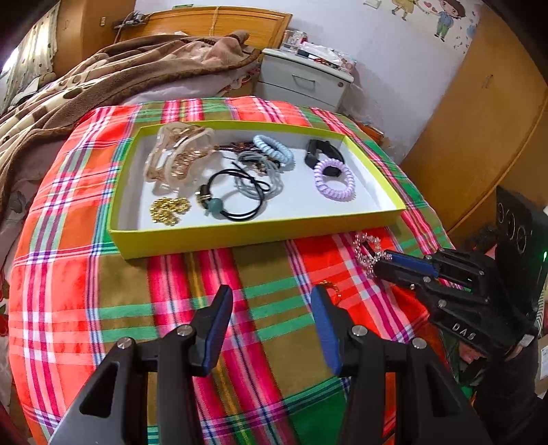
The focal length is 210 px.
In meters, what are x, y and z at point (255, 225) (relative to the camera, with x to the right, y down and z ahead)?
(-0.010, -0.006, 0.140)

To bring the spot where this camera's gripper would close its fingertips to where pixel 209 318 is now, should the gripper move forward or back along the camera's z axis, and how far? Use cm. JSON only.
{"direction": "back", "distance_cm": 4.5}

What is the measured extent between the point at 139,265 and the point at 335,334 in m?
0.135

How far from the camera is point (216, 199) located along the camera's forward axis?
164mm

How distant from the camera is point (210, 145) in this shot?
210 mm

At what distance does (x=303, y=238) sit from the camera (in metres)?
0.183

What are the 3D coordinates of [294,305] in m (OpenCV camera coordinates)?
(0.017, 0.051, 0.146)

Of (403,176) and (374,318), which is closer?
(374,318)

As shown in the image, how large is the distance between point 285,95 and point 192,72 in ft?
1.541

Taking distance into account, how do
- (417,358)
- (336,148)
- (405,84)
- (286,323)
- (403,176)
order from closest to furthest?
(417,358), (286,323), (336,148), (403,176), (405,84)

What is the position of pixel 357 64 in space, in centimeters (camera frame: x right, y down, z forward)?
(52.1, -102.1, 87.1)

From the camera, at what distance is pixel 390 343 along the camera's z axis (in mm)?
70

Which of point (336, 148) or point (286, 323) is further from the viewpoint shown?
point (336, 148)

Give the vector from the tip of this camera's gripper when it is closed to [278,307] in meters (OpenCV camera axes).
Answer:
(0.006, 0.016, 0.013)

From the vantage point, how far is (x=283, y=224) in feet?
0.489

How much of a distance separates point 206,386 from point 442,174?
124.9cm

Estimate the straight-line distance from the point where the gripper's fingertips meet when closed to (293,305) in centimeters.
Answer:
2.8

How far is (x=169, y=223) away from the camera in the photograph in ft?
0.500

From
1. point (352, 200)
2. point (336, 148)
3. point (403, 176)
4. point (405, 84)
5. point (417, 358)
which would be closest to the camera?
point (417, 358)

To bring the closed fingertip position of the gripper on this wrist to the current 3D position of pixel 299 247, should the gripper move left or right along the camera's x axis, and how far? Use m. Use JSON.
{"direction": "right", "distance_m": 0.024}

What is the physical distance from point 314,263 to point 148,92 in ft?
1.778

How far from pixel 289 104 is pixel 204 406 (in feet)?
1.500

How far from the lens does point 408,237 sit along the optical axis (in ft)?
0.752

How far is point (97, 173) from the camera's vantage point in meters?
0.164

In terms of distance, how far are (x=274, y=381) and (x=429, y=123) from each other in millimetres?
1528

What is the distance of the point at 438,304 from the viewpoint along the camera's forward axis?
0.104m

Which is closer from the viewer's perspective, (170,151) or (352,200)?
(170,151)
